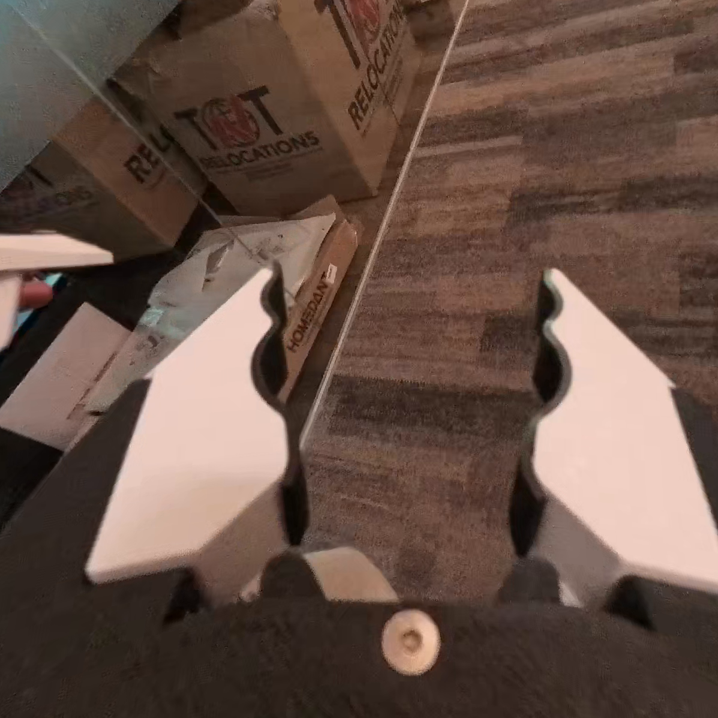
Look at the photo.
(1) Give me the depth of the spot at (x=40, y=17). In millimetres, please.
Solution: 801 millimetres.
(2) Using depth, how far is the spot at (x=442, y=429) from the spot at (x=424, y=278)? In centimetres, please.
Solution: 54.0 centimetres.
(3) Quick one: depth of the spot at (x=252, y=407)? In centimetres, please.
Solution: 8.7 centimetres.
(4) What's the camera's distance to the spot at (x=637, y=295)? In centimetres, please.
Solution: 119.8 centimetres.
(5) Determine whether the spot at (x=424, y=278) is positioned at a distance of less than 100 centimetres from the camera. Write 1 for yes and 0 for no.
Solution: 0
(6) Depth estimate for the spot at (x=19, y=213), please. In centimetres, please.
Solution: 198.4 centimetres.
